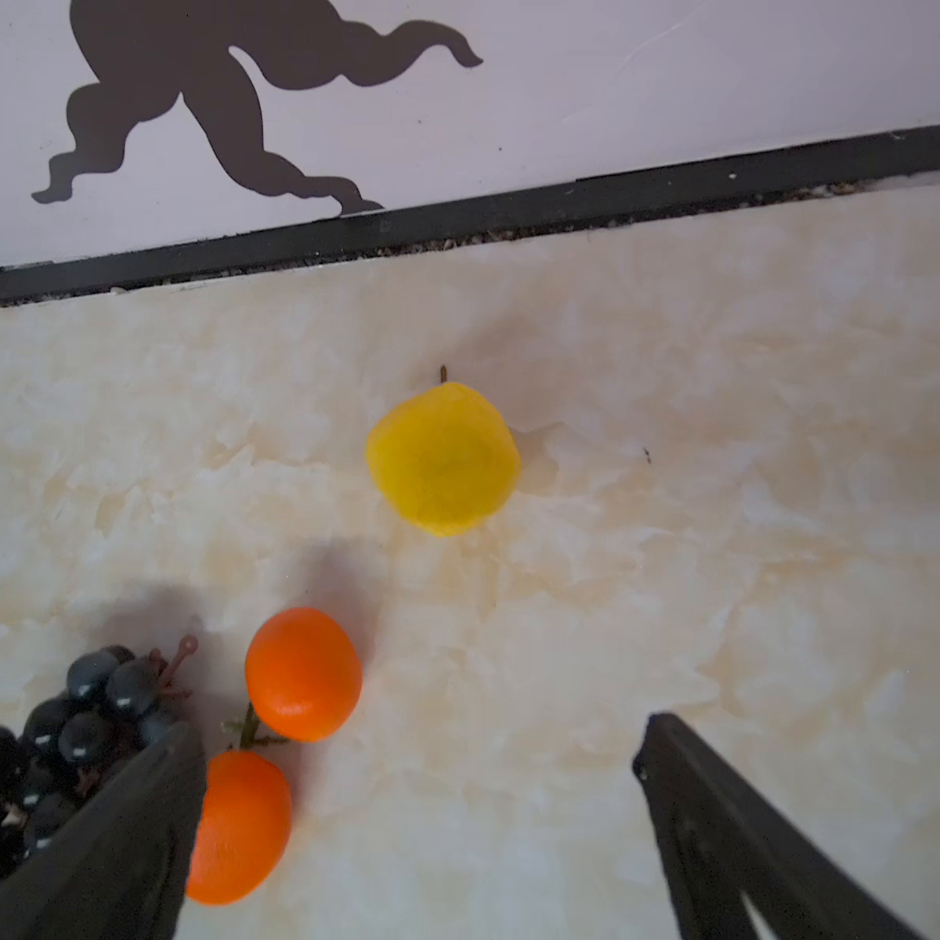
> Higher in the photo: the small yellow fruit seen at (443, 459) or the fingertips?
In the photo, the small yellow fruit seen at (443, 459) appears higher than the fingertips.
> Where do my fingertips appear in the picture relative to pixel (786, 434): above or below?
In the picture, the fingertips are below pixel (786, 434).
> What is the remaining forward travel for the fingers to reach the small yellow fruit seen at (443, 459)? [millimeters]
About 97 millimeters.
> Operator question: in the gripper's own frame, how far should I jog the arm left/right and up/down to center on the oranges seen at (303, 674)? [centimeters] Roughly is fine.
Move 4 centimeters left and 6 centimeters down.
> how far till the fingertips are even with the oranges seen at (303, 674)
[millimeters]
Roughly 69 millimeters.
